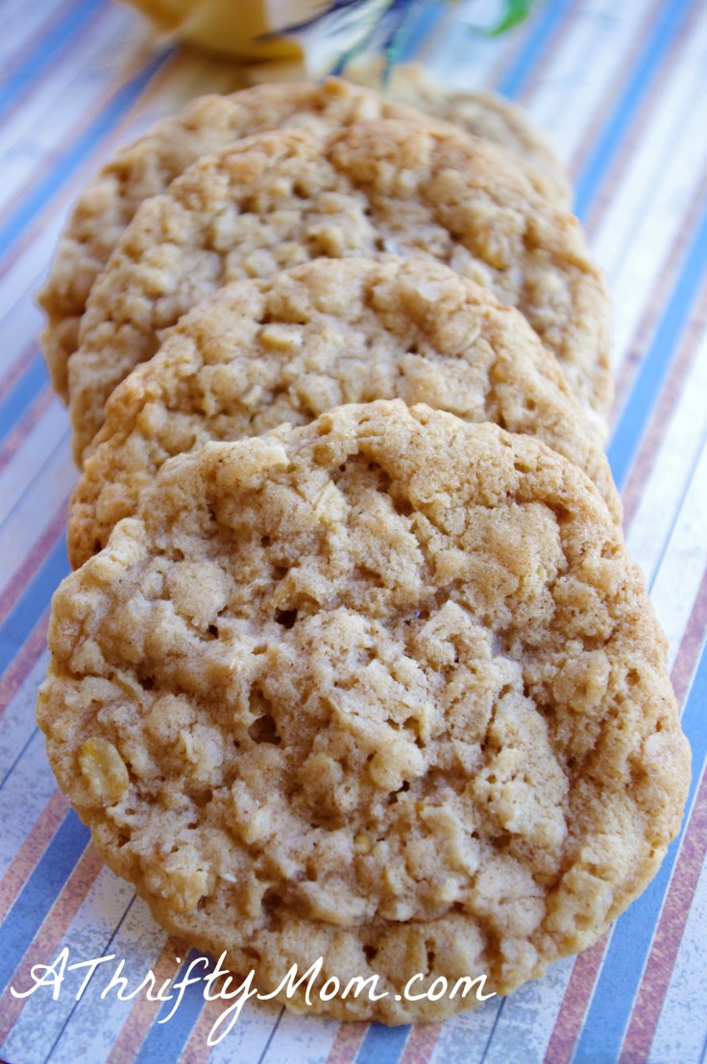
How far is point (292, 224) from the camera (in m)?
0.253
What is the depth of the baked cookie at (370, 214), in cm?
26.0
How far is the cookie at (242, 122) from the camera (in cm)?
27.5
